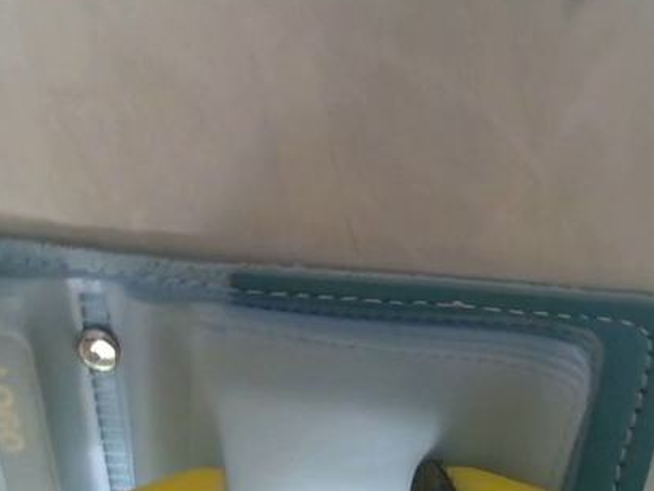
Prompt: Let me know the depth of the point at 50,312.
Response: approximately 3.5 in

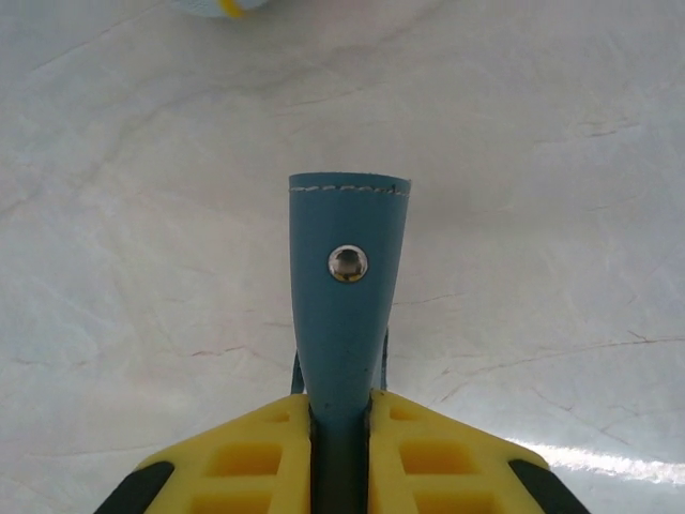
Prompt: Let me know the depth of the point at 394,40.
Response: approximately 6.6 in

